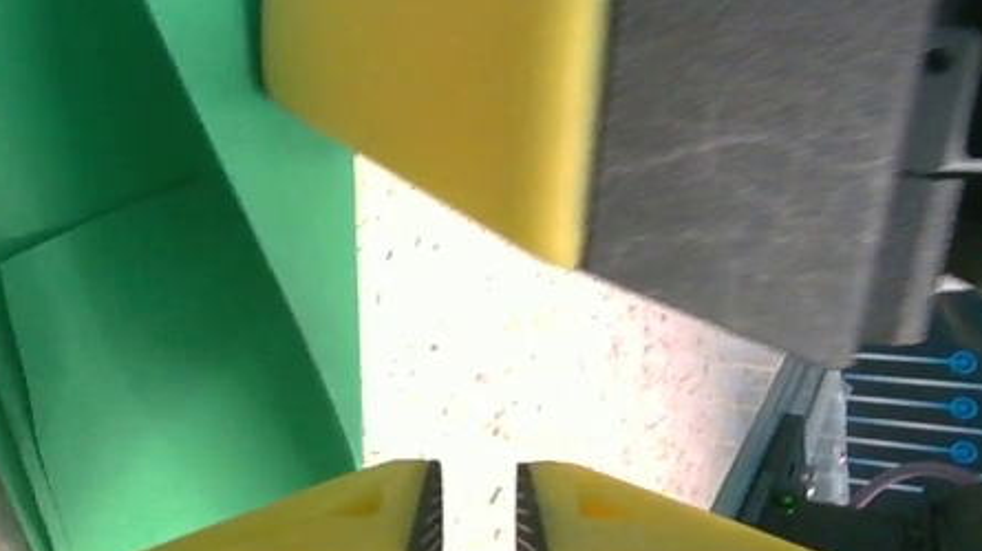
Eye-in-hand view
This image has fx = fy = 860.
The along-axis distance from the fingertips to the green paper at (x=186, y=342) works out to 0.9 in.
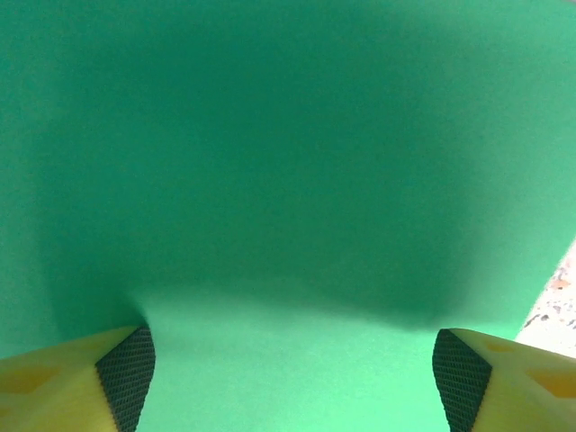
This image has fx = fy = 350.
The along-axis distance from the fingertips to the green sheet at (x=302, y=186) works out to 0.3 in.
